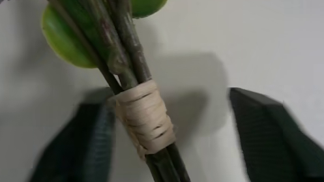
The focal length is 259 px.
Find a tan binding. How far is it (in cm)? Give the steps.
Pixel: (144, 116)
Endpoints: (130, 89), (161, 149)
Apparent span = √((161 − 130)² + (149 − 89)²) = 68 px
True span ≈ 2.3 cm
Depth = focal length × true span / apparent span = 259 × 2.3 / 68 = 8.8 cm
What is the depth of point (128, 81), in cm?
8.8
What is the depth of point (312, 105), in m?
0.12
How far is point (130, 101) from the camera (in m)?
0.09
